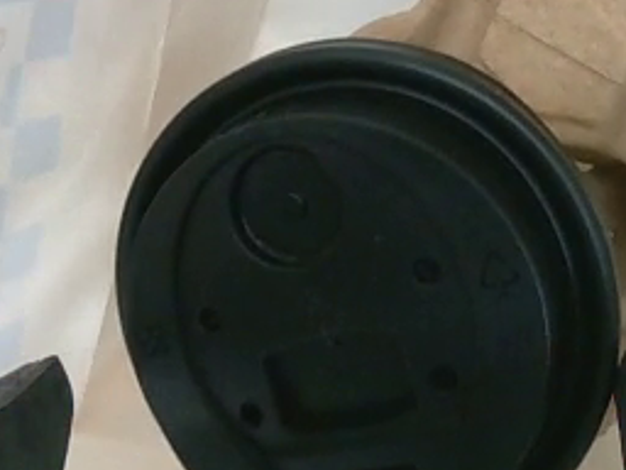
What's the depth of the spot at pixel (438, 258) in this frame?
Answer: Roughly 14.5 cm from the viewpoint.
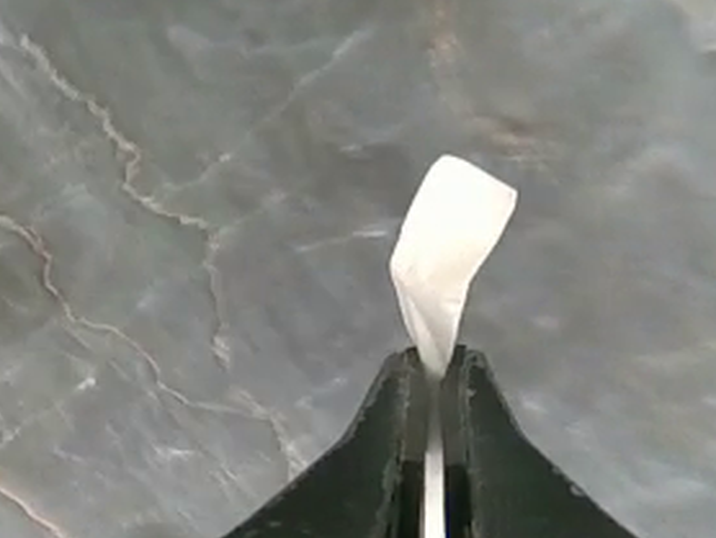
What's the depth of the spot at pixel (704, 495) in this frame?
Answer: Roughly 18.6 cm from the viewpoint.
